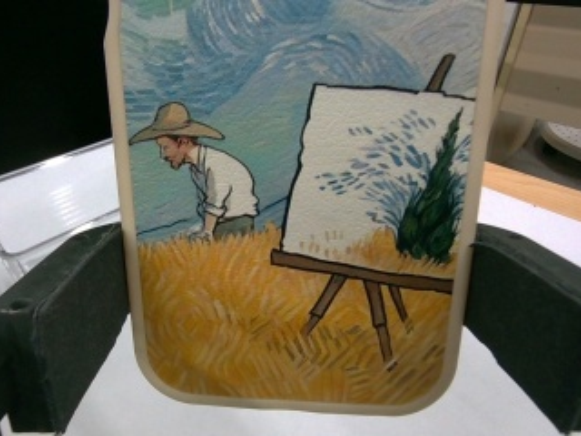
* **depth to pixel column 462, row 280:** 87 millimeters
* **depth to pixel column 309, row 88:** 78 millimeters
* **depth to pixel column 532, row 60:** 1228 millimeters
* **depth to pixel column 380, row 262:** 84 millimeters
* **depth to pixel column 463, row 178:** 83 millimeters
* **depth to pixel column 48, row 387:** 59 millimeters
